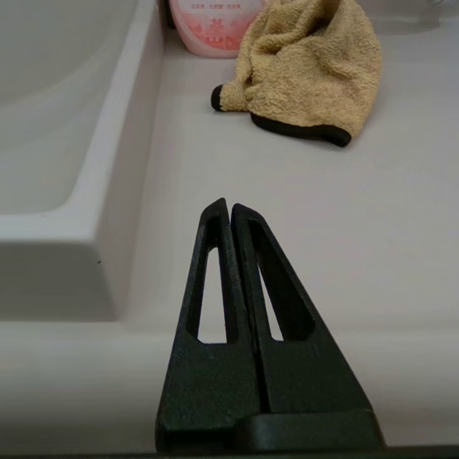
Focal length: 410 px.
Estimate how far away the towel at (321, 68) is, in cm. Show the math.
Real size: about 11.9 cm
Edges: (241, 42), (377, 86)
Size in pixels = sqrt((377 - 241)^2 + (86 - 42)^2) = 143 px
Depth = focal length * real size / size in pixels = 410 * 11.9 / 143 = 34.1 cm
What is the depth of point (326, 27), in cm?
32.4
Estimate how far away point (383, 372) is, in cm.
17.9
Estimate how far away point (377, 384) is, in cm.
17.7
